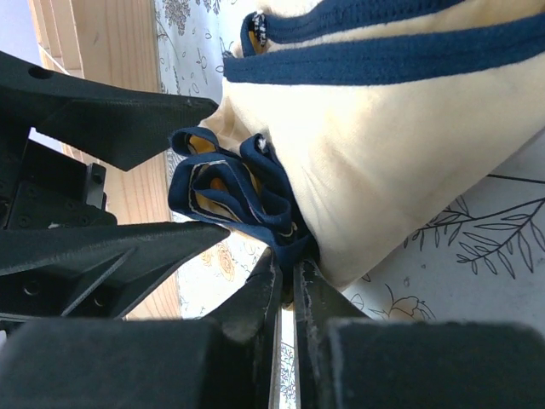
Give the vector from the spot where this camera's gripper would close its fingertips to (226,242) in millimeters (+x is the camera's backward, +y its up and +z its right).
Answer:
(-79, -3, -35)

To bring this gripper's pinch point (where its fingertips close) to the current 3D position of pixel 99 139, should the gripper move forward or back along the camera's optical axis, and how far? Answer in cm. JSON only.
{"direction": "forward", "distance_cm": 4.3}

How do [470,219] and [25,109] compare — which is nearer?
[470,219]

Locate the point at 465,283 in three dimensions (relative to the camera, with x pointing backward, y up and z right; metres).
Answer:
(-0.094, -0.021, 0.051)

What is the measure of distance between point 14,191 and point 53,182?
0.032 metres

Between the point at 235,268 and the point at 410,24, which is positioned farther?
the point at 235,268

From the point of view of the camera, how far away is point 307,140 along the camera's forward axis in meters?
0.107

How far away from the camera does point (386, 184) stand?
0.306 ft

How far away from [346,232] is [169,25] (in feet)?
0.637

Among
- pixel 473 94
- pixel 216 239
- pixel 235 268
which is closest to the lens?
pixel 473 94

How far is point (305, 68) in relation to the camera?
3.97 inches

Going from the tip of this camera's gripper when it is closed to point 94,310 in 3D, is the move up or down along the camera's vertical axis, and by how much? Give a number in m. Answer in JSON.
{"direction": "down", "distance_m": 0.028}

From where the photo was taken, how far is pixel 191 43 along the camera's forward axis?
21.1 cm

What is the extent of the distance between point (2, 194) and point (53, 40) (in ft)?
1.062

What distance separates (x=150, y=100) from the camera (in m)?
0.174

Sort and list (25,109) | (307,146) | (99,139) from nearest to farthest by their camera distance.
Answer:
(307,146)
(25,109)
(99,139)

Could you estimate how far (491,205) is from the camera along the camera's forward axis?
0.084 metres

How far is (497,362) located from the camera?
0.030 m

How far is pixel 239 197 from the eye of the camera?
0.452 feet

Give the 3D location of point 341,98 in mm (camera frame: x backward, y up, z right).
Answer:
(-93, 27, 18)

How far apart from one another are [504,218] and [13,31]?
0.721m

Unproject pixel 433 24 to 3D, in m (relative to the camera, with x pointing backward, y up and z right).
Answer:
(-0.078, 0.039, 0.035)

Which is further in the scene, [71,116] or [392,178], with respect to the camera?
[71,116]

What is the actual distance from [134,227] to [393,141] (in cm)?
10.0

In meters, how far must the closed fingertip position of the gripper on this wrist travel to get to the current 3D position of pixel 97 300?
0.091

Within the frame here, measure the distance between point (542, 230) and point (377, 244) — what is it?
0.139 ft

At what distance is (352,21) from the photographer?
3.61 inches
